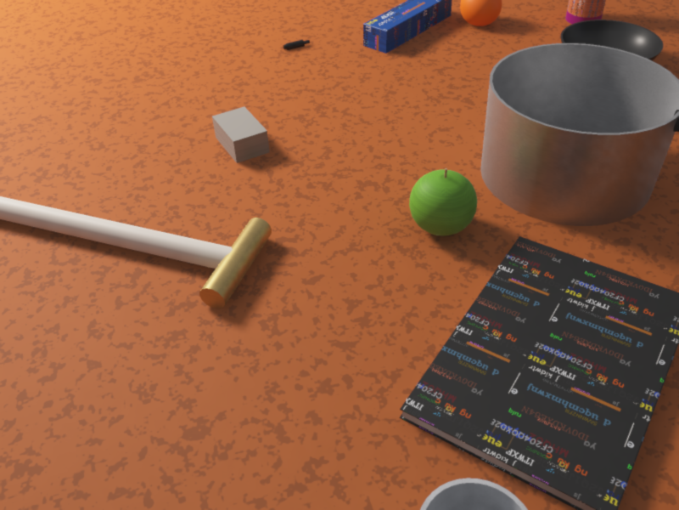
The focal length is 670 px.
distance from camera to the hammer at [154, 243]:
27.0 in.
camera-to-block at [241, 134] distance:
32.2 in.
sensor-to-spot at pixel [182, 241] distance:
26.8 in.
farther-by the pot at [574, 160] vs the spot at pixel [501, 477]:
6.3 in.
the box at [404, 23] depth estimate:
40.9 in.
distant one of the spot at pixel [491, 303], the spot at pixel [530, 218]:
The spot at pixel [530, 218].
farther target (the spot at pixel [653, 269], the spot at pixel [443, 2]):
The spot at pixel [443, 2].
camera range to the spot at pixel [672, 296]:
24.4 in.
